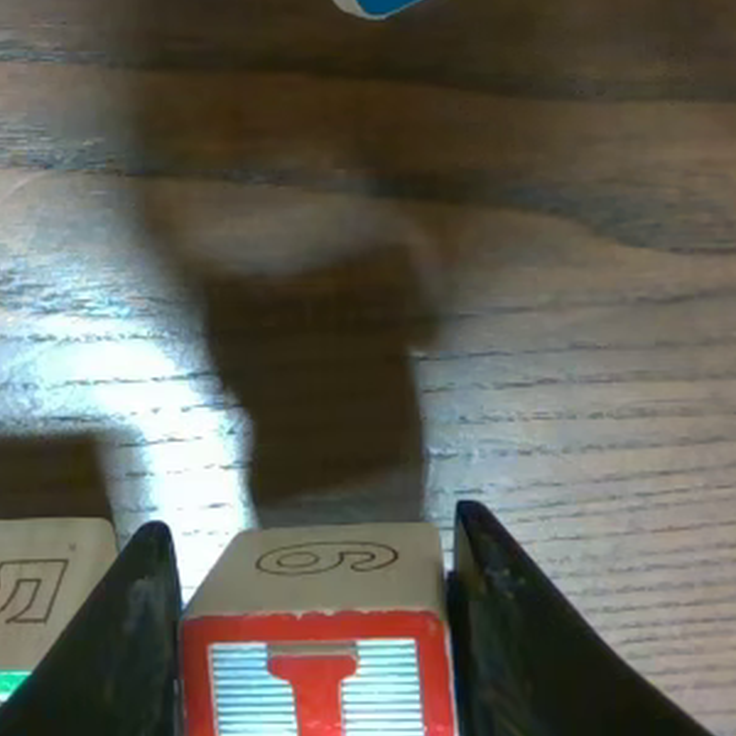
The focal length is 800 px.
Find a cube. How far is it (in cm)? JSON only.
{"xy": [315, 626], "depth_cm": 8.5}
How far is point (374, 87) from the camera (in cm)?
10.1
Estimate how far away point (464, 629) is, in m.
0.09
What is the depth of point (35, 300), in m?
0.11
